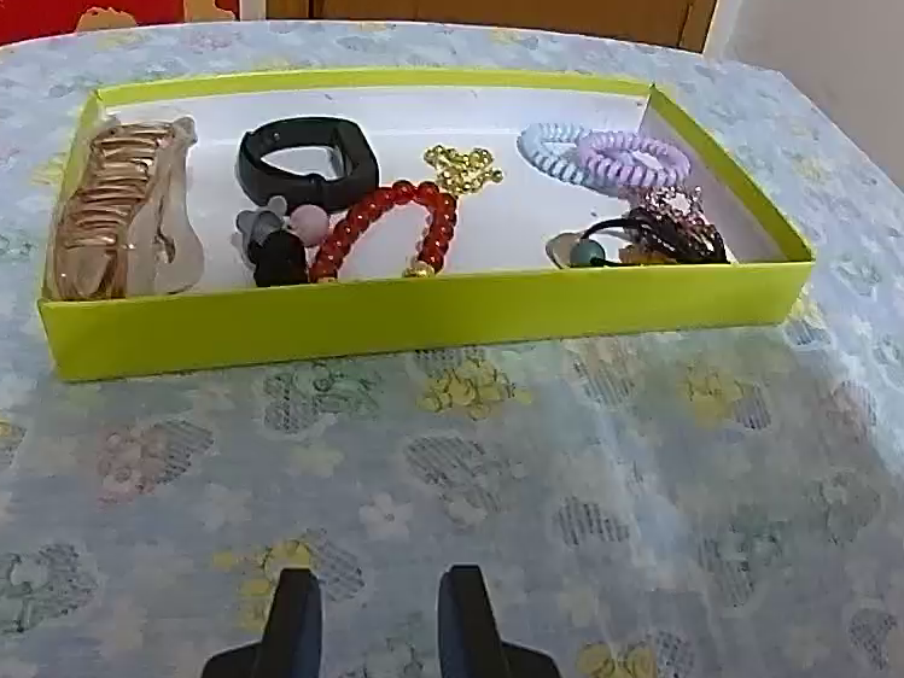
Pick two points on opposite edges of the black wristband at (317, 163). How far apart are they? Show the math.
Real size: about 5.6 cm
Endpoints: (238, 157), (378, 169)
Size in the image = sqrt((378 - 238)^2 + (169 - 157)^2) = 141 px
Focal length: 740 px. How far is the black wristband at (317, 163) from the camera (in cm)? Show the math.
Distance = focal length * real size / size in the image = 740 * 5.6 / 141 = 29.4 cm
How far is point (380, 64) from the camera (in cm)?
40.0
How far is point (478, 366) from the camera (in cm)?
24.2
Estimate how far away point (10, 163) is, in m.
0.313
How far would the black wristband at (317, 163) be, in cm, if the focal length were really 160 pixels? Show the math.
Distance = focal length * real size / size in the image = 160 * 5.6 / 141 = 6.4 cm
